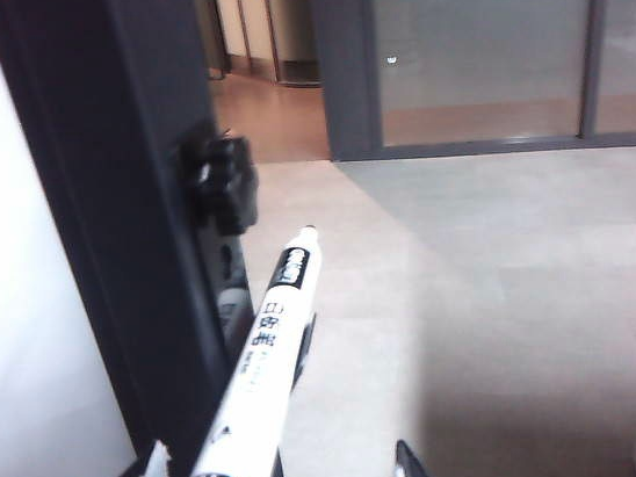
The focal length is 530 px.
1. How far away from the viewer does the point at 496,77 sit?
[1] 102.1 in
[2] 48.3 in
1
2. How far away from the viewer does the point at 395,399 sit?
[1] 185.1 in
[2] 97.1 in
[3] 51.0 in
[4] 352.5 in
3
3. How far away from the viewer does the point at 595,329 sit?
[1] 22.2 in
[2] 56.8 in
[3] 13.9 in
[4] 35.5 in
2
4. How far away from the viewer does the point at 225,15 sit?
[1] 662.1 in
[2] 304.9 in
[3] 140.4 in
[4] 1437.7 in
3
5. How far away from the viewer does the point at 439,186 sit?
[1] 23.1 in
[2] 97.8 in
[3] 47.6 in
2
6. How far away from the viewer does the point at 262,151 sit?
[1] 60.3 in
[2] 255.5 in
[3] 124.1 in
3
